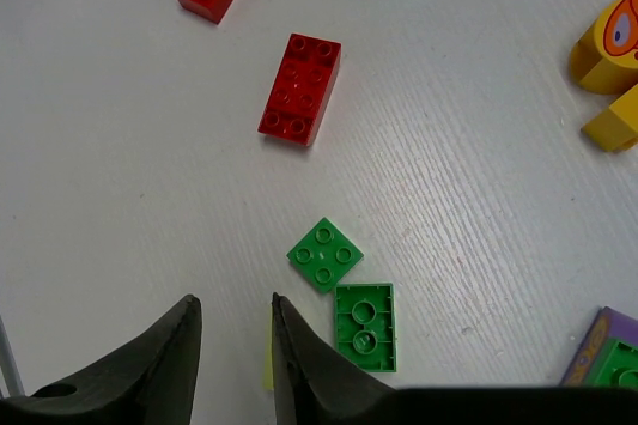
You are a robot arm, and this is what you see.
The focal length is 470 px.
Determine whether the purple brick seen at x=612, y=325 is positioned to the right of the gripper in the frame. Yes.
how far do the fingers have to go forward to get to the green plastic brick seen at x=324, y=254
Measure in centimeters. About 8.6cm.
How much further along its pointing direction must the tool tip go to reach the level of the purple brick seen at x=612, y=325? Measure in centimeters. About 3.7cm.
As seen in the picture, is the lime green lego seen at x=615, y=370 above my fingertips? No.
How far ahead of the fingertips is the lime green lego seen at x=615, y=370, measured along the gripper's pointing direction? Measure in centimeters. About 1.6cm.
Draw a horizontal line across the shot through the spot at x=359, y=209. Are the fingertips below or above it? Below.
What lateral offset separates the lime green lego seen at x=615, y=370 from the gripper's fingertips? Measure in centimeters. Right by 17.7cm.
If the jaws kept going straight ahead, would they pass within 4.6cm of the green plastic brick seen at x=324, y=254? No.
